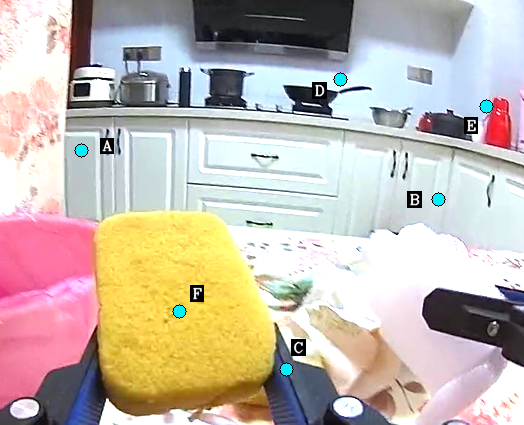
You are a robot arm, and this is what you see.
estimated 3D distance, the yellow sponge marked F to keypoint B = 6.5 feet
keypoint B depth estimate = 6.1 feet
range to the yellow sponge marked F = 0.3 feet
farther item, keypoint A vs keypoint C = Keypoint A
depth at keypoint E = 5.9 feet
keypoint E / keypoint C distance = 7.3 feet
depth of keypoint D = 7.4 feet
